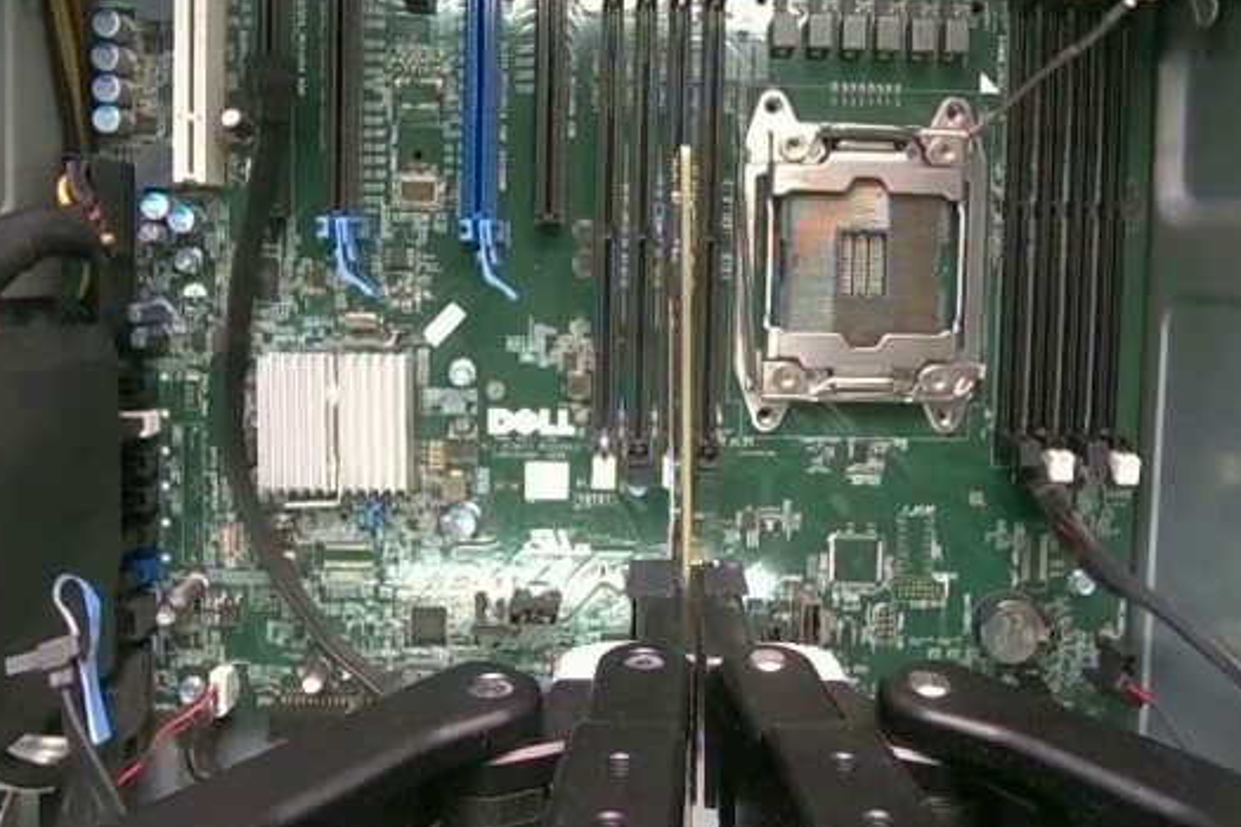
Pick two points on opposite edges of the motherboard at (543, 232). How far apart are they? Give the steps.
True size: about 30.5 cm
Opposite edges: (140, 234), (1145, 231)
Size in the image = sqrt((1145 - 140)^2 + (234 - 231)^2) = 1005 px
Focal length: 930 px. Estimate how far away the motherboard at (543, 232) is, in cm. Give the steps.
Distance from the camera = focal length * true size / size in the image = 930 * 30.5 / 1005 = 28.2 cm
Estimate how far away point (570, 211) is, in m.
0.284
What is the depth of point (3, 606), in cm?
21.0
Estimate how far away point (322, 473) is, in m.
0.278
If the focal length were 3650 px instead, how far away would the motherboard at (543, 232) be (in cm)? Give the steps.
Distance from the camera = focal length * true size / size in the image = 3650 * 30.5 / 1005 = 110.8 cm
